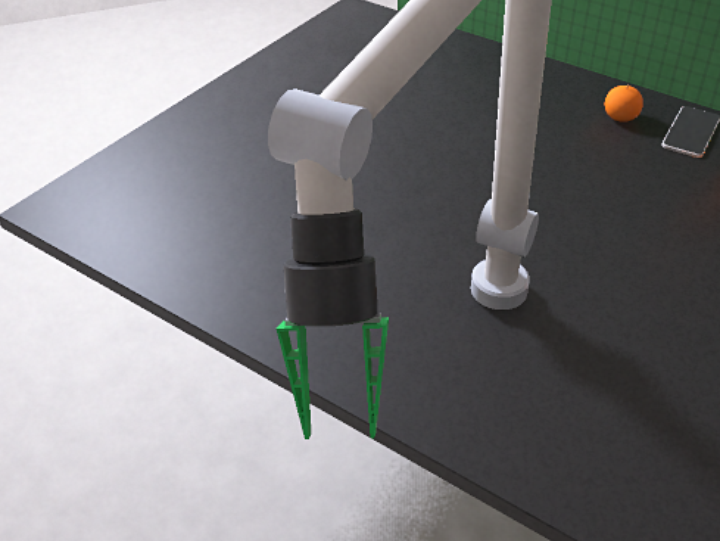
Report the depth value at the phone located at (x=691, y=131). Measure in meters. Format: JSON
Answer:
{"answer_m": 1.66}
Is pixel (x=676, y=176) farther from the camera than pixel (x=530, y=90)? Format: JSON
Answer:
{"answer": true}
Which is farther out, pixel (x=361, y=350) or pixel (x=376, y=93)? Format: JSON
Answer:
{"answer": "pixel (x=361, y=350)"}
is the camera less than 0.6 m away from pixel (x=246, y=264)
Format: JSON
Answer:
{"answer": false}
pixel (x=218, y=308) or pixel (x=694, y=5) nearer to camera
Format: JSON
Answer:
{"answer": "pixel (x=218, y=308)"}
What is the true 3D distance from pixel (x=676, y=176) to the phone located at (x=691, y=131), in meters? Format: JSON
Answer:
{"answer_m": 0.14}
